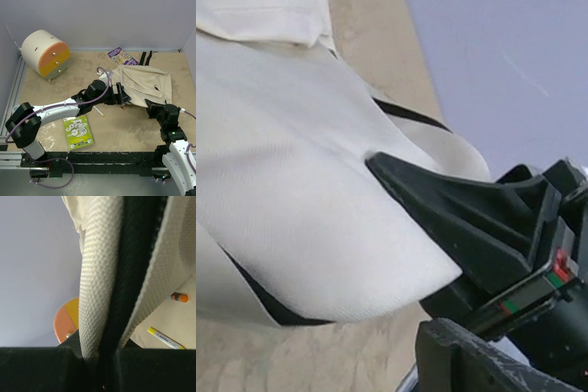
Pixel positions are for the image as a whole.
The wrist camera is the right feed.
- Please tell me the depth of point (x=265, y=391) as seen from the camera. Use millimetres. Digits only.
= 356
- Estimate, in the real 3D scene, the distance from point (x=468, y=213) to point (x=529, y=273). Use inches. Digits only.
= 1.5
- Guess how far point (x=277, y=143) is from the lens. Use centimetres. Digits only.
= 17.8
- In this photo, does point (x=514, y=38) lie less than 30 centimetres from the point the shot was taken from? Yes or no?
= no
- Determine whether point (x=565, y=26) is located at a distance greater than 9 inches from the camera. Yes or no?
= yes
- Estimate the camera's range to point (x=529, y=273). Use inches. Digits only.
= 9.4
